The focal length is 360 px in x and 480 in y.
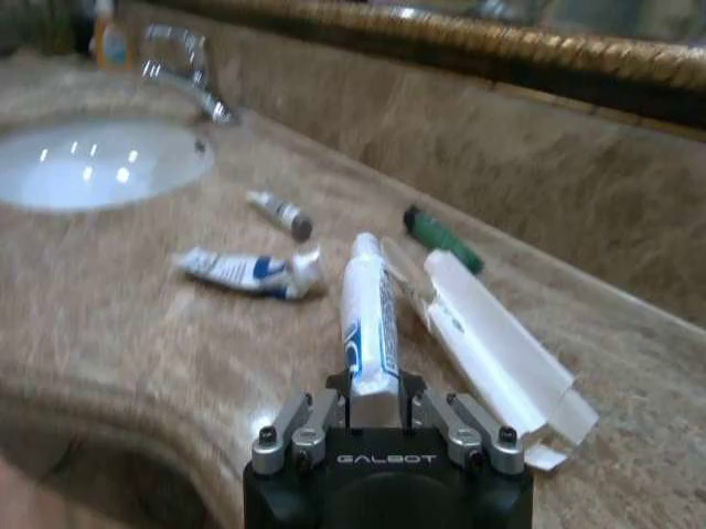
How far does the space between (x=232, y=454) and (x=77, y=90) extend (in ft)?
3.074

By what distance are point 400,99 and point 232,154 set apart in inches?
11.53

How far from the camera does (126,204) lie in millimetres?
456

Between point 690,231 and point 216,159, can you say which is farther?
point 216,159

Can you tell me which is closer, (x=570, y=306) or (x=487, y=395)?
(x=487, y=395)

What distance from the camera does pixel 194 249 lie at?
0.381 metres

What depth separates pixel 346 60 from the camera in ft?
1.823

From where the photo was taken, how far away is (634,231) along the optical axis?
1.167 ft

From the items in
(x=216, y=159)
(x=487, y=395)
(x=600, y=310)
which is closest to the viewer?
(x=487, y=395)

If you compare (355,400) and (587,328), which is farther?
(587,328)

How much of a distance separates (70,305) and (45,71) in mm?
969

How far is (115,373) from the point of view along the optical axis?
270mm

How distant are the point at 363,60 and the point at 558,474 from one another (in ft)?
1.539

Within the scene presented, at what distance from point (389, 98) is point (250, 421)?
1.308 feet

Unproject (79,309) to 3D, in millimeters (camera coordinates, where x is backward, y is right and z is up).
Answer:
(-316, -247, -25)

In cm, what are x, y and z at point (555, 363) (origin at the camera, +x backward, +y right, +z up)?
(-25.2, 14.1, -4.9)

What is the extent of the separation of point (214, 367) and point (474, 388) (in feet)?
0.659

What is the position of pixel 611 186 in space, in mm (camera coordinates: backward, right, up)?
(-360, 259, 65)

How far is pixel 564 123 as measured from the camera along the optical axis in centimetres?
37.5

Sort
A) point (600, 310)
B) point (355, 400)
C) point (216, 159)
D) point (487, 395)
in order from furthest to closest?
point (216, 159)
point (600, 310)
point (487, 395)
point (355, 400)

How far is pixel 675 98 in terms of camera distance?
1.016ft

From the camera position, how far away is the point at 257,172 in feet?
1.818

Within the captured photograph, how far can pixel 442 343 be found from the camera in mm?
295
